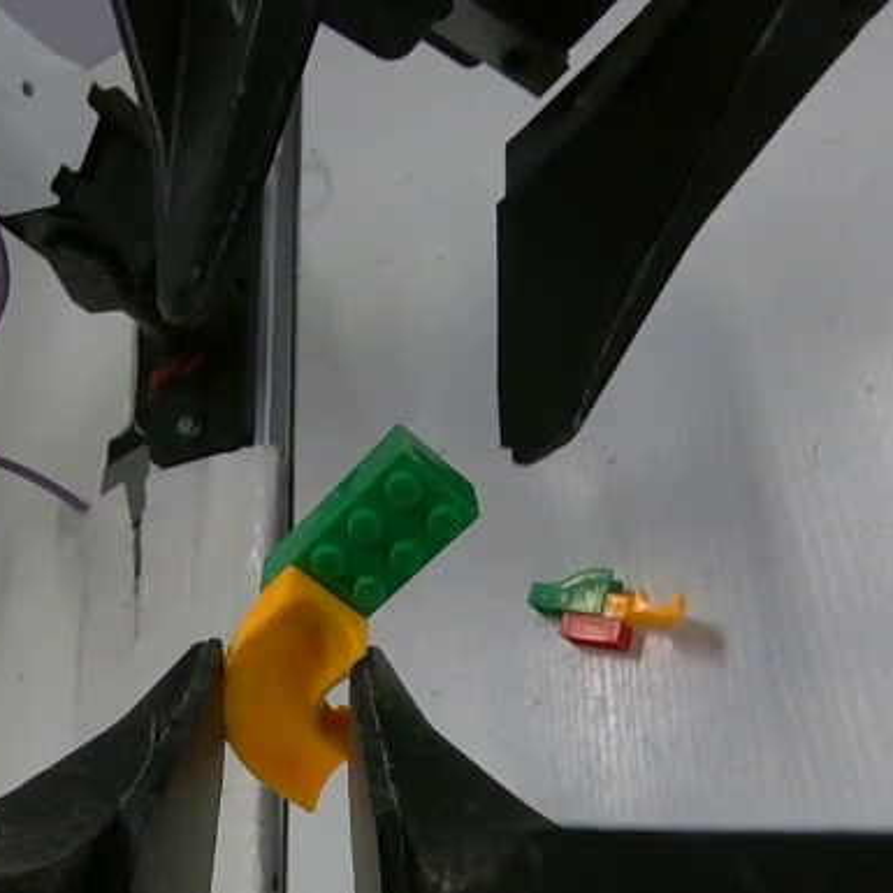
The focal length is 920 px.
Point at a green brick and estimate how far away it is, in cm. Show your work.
Pixel: (402, 504)
Endpoints: (329, 497), (409, 577)
Apparent size = √((409 - 329)² + (577 - 497)²) = 113 px
Actual size ≈ 1.7 cm
Depth = focal length × actual size / apparent size = 920 × 1.7 / 113 = 13.8 cm
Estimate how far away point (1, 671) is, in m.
0.578
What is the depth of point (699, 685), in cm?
34.2
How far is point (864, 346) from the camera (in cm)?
35.0
